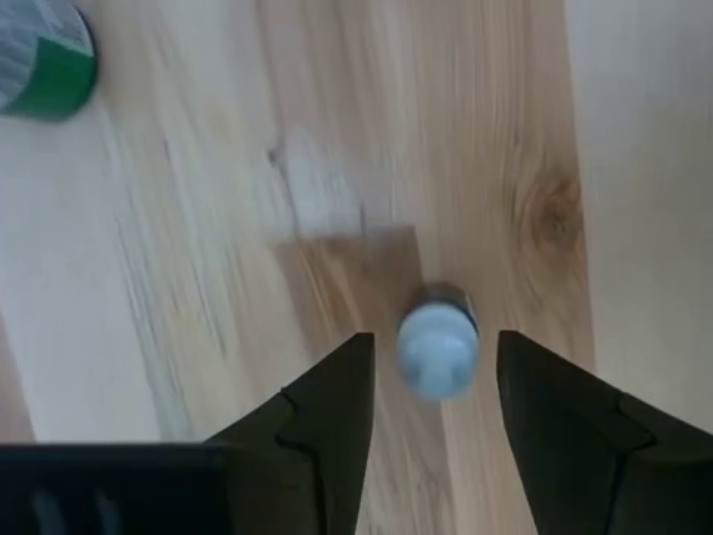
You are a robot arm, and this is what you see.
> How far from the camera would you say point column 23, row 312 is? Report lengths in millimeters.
160 millimeters.
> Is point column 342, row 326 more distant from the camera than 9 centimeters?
Yep.
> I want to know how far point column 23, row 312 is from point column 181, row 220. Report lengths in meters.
0.063 meters.
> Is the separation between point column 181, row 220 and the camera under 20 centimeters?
Yep.
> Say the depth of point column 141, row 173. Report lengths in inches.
5.7 inches.
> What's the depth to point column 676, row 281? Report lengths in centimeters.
12.2 centimeters.
